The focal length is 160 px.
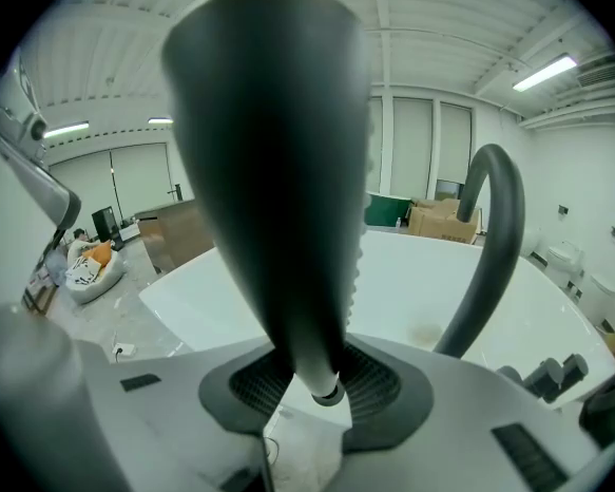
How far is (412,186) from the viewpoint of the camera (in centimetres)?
282.2

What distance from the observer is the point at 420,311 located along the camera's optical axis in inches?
24.82

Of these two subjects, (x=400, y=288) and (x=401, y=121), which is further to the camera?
(x=401, y=121)

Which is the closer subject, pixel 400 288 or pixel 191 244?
pixel 400 288

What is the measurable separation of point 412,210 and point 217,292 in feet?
8.494

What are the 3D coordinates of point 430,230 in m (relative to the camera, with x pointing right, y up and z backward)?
(1.526, 0.206, -1.664)

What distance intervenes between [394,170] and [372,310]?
3.191m

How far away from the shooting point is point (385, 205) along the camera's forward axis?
8.416ft

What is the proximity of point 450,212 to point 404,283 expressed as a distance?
173.7 cm

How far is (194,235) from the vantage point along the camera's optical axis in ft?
4.473

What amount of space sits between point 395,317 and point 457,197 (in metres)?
3.556

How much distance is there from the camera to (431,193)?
263.4 centimetres

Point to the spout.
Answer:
(500, 257)

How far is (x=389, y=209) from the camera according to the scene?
8.415 feet

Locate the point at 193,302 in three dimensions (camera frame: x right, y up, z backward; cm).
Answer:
(-30.1, -14.4, -35.7)

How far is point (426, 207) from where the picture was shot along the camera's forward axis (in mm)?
2130

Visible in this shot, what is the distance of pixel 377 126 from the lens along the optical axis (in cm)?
266.6

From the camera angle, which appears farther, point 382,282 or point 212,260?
point 382,282
